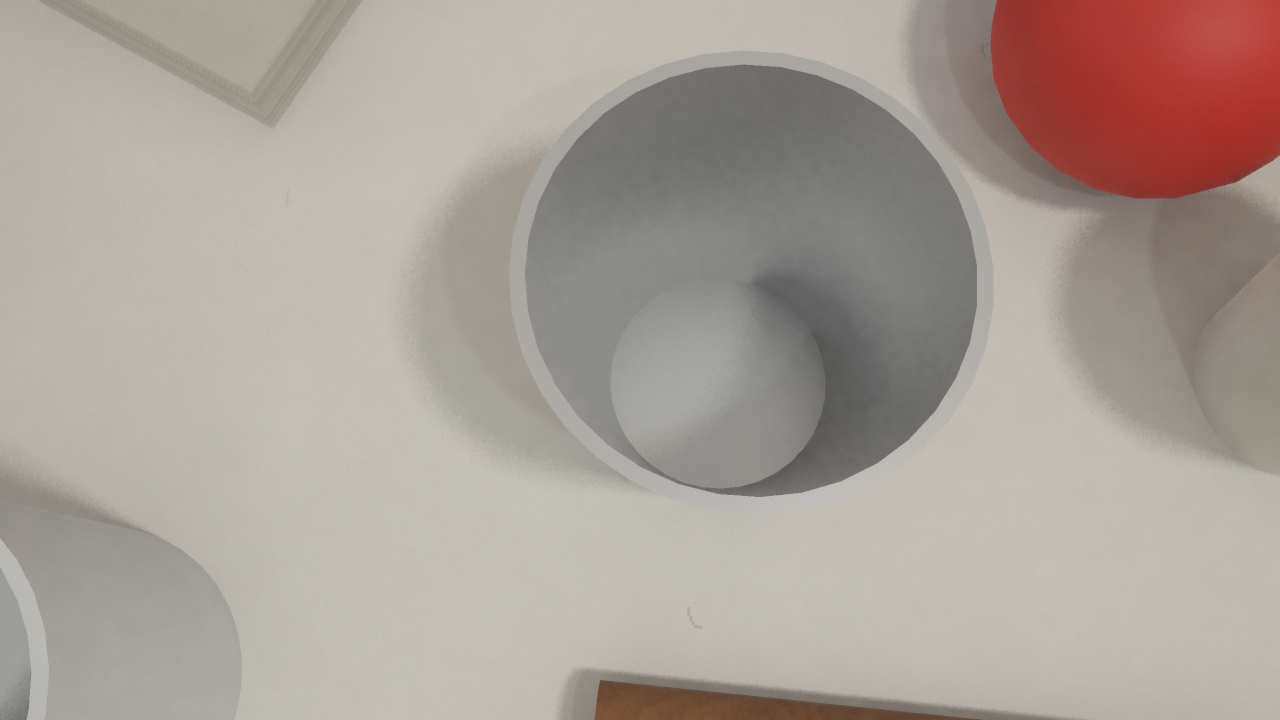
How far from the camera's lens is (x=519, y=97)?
0.332 m

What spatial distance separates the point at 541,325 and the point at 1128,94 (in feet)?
0.484

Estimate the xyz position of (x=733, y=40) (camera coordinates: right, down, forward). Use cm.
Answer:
(2.7, -9.3, 33.6)

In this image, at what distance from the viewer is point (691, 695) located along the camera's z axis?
27.5 centimetres

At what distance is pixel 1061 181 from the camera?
1.068ft

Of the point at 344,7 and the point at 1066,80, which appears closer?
the point at 1066,80

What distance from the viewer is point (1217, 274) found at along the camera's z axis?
0.319 meters

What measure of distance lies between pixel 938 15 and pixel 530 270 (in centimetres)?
18.0

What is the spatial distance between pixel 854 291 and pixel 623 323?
0.210 ft

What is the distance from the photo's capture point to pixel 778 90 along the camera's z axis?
23.3 centimetres

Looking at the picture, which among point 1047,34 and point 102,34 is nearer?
point 1047,34

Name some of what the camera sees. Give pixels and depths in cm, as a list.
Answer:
- cup (751, 282): 31.3 cm

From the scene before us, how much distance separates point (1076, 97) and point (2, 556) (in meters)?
0.246

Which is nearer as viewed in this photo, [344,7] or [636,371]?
[636,371]

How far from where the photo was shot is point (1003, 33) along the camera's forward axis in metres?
0.290

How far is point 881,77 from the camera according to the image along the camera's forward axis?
0.333 metres

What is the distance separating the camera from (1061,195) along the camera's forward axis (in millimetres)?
324

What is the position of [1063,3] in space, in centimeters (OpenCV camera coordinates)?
(9.9, -8.3, 26.9)
